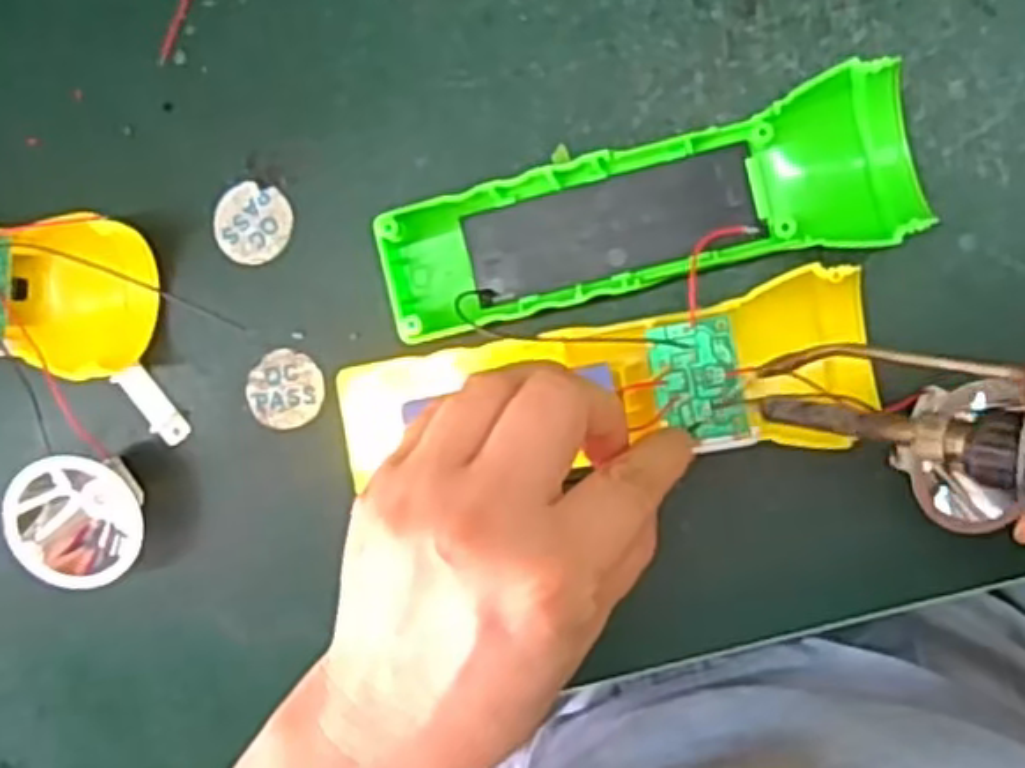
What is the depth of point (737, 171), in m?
0.320
